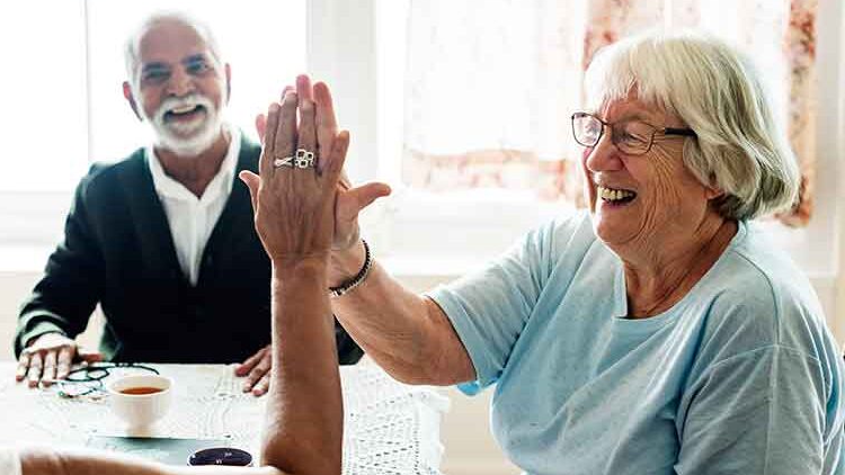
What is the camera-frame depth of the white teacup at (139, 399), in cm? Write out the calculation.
Opposite edges: (109, 400), (169, 400)
True size across the view ≈ 9.0 cm
Apparent size = 169 − 109 = 60 px
Focal length ≈ 1140 px
Depth = focal length × true size ÷ apparent size = 1140 × 9.0 ÷ 60 = 171.0 cm
